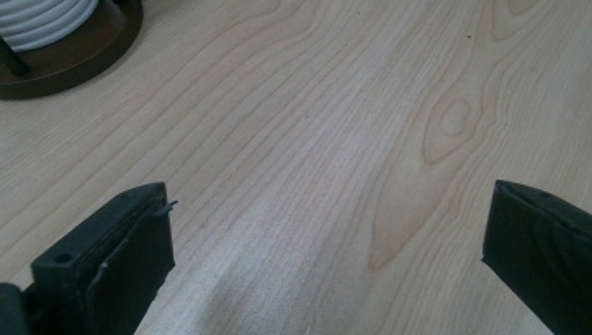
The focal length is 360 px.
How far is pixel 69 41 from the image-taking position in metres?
0.176

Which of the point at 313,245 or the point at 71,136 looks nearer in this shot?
the point at 313,245

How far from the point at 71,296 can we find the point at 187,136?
114mm

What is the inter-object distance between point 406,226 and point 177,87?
0.128m

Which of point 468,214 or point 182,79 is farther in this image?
point 182,79

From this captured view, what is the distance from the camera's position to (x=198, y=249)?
5.39 inches

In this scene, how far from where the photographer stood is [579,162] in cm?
16.3

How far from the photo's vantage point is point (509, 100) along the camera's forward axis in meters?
0.180

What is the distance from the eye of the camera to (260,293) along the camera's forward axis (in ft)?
0.424

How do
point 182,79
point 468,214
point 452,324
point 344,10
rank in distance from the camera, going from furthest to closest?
point 344,10 → point 182,79 → point 468,214 → point 452,324

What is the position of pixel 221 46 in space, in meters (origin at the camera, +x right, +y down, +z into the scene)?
(-0.041, -0.066, 0.194)

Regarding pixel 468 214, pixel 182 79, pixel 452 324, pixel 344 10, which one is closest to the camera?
pixel 452 324

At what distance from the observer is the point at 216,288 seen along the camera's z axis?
0.130 m

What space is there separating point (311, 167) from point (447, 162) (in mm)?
61

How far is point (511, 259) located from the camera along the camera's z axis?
0.085 meters

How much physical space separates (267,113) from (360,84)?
0.051 meters

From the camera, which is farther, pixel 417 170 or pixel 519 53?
pixel 519 53

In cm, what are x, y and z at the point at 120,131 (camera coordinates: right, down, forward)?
(-8.2, -1.7, 16.4)

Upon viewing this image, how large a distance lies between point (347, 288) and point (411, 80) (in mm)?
112

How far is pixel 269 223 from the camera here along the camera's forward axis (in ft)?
0.470

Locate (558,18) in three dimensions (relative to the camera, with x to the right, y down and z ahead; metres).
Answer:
(0.155, -0.088, 0.214)

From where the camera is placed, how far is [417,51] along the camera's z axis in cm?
19.6

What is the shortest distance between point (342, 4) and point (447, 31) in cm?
6.3
